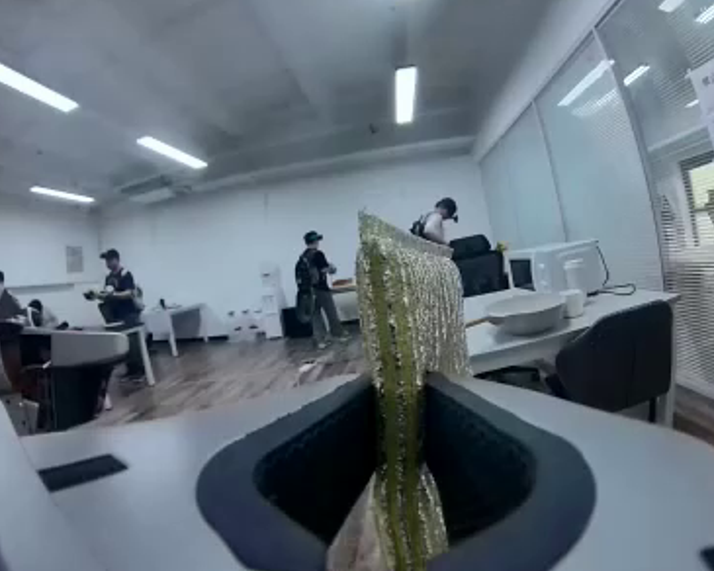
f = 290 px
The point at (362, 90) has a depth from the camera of 3.51 m.
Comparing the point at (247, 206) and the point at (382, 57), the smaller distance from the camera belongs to the point at (382, 57).
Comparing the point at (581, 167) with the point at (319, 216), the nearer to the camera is the point at (581, 167).
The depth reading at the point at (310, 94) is 3.51 m.
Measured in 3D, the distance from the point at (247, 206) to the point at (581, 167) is 4.83 m.
